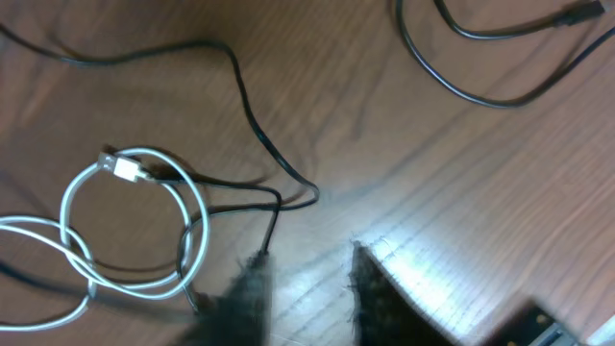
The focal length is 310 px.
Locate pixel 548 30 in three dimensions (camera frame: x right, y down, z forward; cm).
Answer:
(17.2, -10.0, 21.8)

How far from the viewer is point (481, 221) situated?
9.49 inches

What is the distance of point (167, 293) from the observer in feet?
0.788

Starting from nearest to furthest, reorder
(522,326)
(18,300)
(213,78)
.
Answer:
(213,78) → (18,300) → (522,326)

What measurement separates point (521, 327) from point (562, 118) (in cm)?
17.3

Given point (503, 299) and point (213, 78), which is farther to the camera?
point (503, 299)

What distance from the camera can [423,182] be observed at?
234mm

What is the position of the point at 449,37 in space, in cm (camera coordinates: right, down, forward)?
(10.1, -9.4, 21.7)

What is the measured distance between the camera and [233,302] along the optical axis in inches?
2.71

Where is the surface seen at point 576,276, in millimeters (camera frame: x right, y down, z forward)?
(222, 86, 253)

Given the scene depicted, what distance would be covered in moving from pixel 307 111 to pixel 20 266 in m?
0.243

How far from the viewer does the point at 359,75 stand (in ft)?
0.717

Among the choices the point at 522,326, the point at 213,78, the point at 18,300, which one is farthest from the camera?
the point at 522,326

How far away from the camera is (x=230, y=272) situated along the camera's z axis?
240mm

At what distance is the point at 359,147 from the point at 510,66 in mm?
122

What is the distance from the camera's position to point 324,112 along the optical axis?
0.222 metres

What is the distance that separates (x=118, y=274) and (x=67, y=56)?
0.524 ft

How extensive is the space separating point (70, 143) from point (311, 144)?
170 mm

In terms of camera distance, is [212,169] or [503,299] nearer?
[212,169]

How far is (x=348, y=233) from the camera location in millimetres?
238

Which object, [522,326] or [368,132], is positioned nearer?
[368,132]

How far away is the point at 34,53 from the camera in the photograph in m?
0.207

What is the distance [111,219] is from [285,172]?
133 mm
